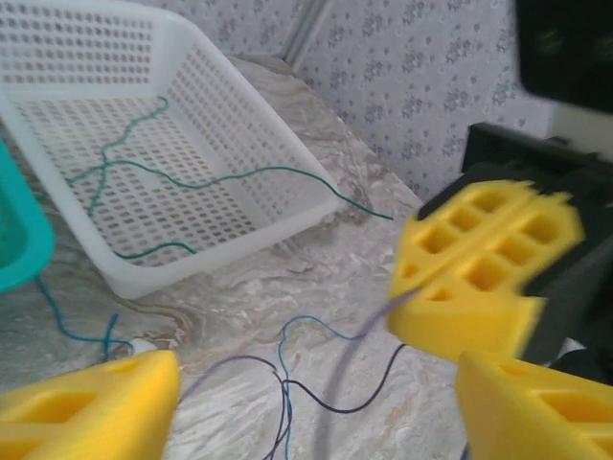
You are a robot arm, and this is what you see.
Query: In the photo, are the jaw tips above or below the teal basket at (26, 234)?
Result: below
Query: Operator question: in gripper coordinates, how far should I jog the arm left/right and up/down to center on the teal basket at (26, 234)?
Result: left 17.4 centimetres, then down 2.6 centimetres
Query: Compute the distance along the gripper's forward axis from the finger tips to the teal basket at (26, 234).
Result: 12.9 centimetres
